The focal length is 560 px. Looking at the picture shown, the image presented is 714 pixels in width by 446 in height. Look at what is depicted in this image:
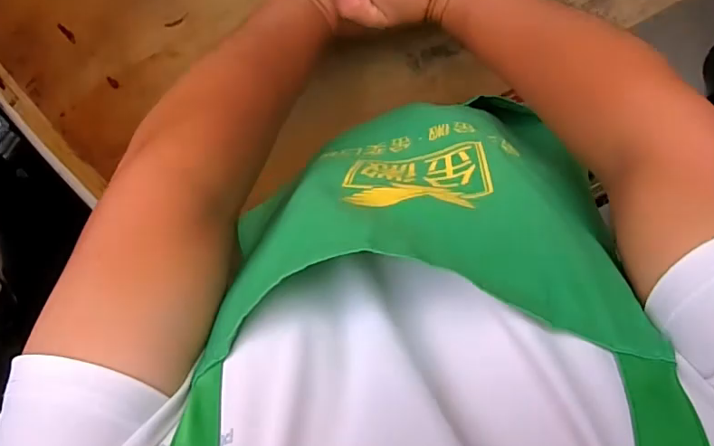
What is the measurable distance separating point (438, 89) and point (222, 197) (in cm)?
35.1

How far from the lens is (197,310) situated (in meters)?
0.259

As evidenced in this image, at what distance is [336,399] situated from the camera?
208 millimetres

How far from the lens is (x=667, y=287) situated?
0.226 metres

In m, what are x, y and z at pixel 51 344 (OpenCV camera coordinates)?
(-0.145, 0.067, 0.240)

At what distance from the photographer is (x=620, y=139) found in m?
0.281

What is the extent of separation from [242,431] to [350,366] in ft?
0.163

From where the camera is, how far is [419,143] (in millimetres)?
405

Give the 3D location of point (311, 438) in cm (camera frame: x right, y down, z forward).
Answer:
(-1.6, 8.0, 19.4)

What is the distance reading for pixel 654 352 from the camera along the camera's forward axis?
0.200 metres

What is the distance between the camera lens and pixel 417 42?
0.559m

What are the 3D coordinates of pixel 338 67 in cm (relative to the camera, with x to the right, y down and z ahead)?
(-1.9, -16.1, 56.5)

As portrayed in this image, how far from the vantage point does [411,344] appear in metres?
0.220

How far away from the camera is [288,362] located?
225mm
